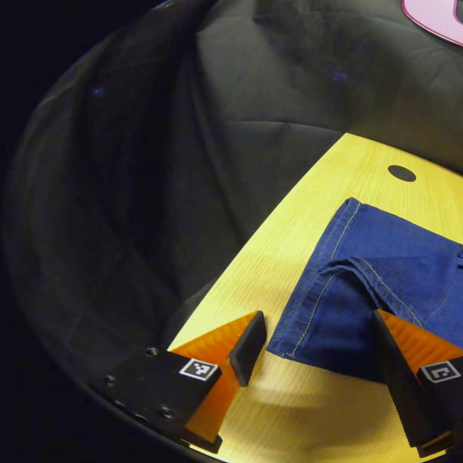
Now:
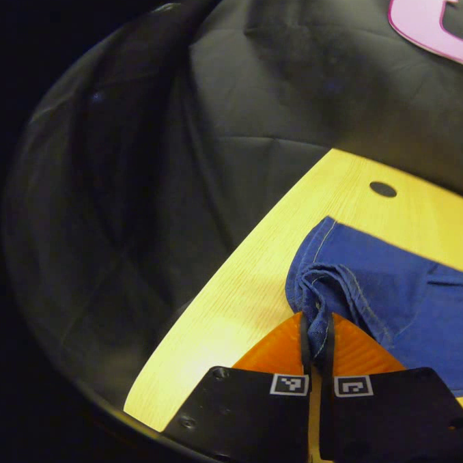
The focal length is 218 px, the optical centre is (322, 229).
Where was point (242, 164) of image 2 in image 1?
[253, 150]
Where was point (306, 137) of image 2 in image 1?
[320, 121]
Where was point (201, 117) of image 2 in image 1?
[211, 102]
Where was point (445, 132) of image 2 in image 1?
[462, 118]
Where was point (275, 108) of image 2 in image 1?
[287, 92]
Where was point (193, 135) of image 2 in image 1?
[203, 120]
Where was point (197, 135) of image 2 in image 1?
[207, 120]
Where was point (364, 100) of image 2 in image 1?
[378, 83]
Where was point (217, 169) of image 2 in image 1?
[227, 154]
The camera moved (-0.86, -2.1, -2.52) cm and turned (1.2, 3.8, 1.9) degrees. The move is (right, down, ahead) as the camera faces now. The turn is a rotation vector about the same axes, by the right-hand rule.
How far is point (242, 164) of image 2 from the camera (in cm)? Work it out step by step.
Match in image 1: (253, 150)
Lens distortion: too large to triangulate
Depth by eye ≈ 51.9 cm
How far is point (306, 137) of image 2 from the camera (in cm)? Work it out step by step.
Match in image 1: (320, 121)
Lens distortion: too large to triangulate
Depth by eye ≈ 45.4 cm
